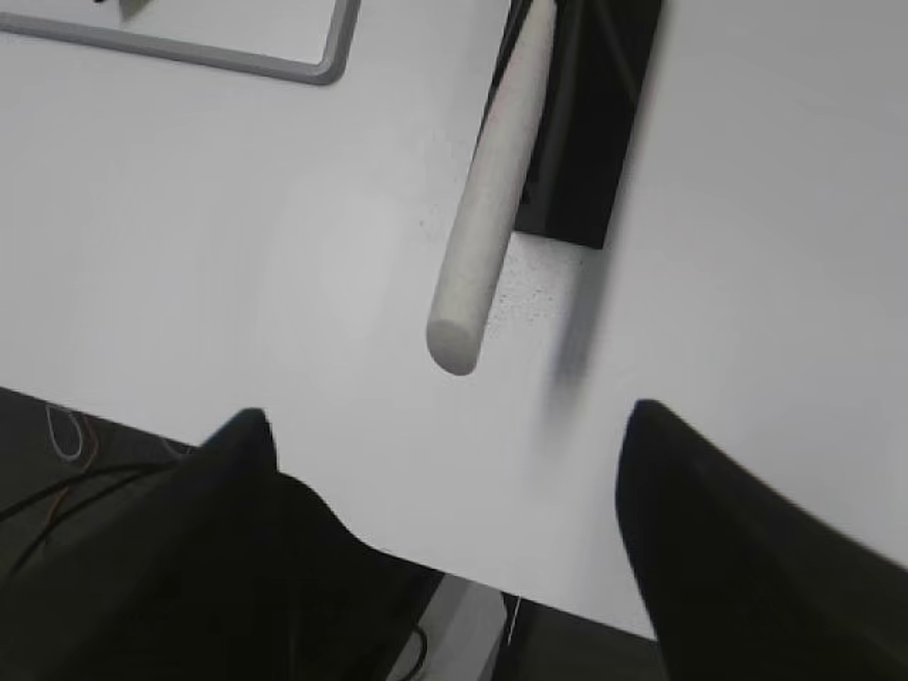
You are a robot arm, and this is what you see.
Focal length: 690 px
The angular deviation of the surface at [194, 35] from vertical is 88 degrees.
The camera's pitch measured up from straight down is 10 degrees.
